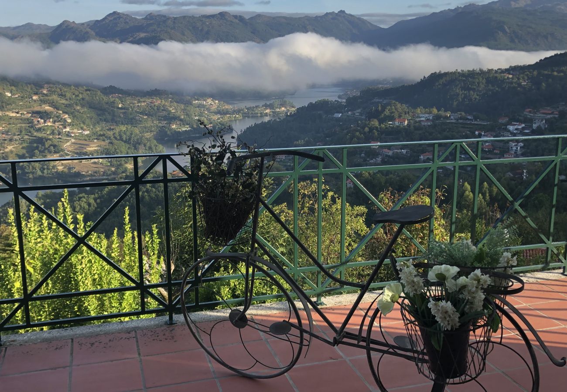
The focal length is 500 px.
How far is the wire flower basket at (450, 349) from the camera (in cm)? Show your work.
Edge pixels: (400, 303), (484, 370)
Physical span ~ 34.5 cm
Span in pixels = sqrt((484 - 400)**2 + (370 - 303)**2) = 107 px
Depth = focal length * physical span / span in pixels = 500 * 34.5 / 107 = 161.2 cm
